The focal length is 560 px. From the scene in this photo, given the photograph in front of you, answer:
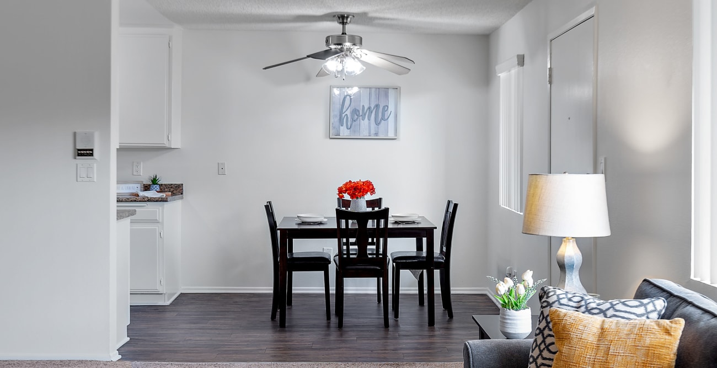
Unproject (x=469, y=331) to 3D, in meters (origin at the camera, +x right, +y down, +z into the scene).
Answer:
(0.76, 1.02, 3.83)

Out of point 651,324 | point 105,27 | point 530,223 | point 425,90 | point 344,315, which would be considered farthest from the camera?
point 425,90

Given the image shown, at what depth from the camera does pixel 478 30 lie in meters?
4.84

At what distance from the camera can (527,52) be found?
3.97 metres

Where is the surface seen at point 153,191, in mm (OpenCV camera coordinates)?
(-1745, 66, 4715)

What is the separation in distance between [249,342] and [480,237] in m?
2.43

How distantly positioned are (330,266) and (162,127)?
6.23 ft

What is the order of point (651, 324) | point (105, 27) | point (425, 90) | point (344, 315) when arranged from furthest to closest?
1. point (425, 90)
2. point (344, 315)
3. point (105, 27)
4. point (651, 324)

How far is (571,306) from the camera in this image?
1684 mm

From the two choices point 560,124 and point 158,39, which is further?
point 158,39

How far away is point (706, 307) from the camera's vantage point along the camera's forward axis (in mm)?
1500

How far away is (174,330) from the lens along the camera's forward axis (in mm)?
3824

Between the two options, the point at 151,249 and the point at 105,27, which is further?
the point at 151,249

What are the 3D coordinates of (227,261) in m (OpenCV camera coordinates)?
(-1.19, 0.70, 5.02)

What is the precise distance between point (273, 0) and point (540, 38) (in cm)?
188

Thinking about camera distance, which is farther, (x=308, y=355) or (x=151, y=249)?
(x=151, y=249)

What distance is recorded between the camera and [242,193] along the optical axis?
16.4 ft

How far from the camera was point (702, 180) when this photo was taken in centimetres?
198

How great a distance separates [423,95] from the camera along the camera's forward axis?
5.03 meters

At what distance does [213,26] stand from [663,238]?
391 cm

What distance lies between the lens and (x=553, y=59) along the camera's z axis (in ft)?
11.3

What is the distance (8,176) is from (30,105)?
418mm

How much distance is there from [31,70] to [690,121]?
10.7 feet
